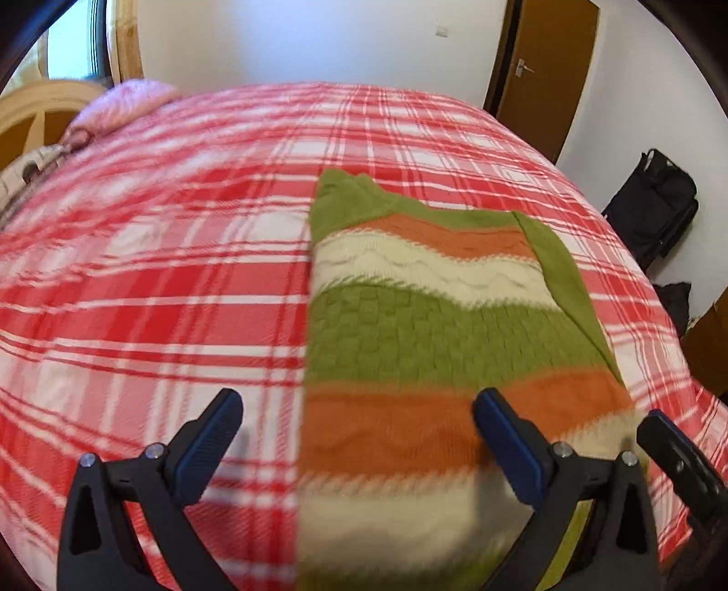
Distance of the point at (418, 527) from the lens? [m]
0.075 meters

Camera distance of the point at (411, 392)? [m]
0.107 meters

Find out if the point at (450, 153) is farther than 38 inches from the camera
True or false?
false

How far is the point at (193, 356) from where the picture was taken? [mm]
145 millimeters

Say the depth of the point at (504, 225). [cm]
20.0 centimeters

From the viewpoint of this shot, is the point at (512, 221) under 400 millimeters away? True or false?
true

